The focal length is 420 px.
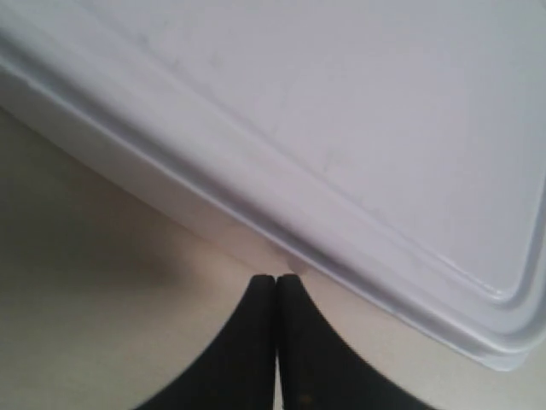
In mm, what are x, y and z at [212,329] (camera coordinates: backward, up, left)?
(-136, -45, 19)

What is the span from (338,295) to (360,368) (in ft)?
0.282

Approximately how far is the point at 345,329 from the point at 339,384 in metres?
0.096

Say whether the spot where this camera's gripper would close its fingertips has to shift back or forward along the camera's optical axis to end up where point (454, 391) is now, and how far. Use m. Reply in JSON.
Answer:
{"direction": "forward", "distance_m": 0.057}

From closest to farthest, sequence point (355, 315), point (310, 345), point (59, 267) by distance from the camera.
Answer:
1. point (310, 345)
2. point (59, 267)
3. point (355, 315)

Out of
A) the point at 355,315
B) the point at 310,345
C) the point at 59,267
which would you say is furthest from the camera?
the point at 355,315

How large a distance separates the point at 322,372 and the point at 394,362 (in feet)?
0.361

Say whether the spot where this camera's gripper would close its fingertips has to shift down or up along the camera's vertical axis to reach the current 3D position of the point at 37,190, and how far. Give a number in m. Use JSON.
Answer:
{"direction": "up", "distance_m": 0.033}

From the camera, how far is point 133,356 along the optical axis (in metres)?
0.124

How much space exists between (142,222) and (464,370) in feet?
0.488

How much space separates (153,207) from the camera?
0.135 m

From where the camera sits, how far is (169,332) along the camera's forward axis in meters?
0.129

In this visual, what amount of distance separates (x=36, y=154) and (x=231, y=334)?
81 millimetres

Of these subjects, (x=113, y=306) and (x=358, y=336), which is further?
(x=358, y=336)

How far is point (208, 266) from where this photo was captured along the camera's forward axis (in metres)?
0.139

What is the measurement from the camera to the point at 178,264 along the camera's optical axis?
135mm

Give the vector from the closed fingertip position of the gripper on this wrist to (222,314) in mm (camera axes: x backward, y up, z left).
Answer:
(-18, -7, 18)

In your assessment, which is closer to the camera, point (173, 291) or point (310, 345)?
point (310, 345)

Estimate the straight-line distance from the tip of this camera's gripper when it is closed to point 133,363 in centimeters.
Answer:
4.5

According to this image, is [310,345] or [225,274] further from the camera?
[225,274]

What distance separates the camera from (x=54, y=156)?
0.409 ft

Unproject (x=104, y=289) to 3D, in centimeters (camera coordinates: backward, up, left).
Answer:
(-12.4, -2.9, 4.9)

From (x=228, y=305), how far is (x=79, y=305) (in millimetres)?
45

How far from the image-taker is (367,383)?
0.220 feet

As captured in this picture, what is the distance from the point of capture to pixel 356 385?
66mm

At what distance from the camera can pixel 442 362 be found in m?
0.177

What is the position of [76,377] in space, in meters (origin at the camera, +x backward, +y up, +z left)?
(-0.116, -0.051, 0.053)
